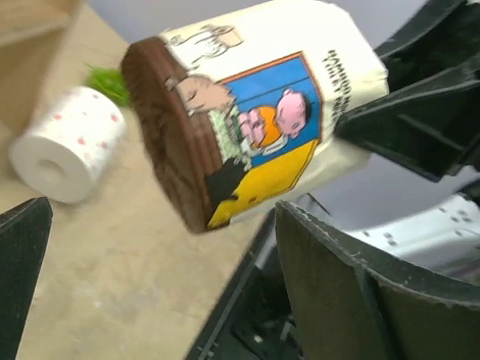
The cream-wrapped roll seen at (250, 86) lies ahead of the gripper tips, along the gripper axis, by 6.6 cm.
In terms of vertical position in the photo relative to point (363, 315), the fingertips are further up.
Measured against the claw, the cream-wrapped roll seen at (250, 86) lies right.
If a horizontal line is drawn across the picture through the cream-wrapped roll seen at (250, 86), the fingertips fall below it.
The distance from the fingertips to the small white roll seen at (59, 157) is 34.8 cm.
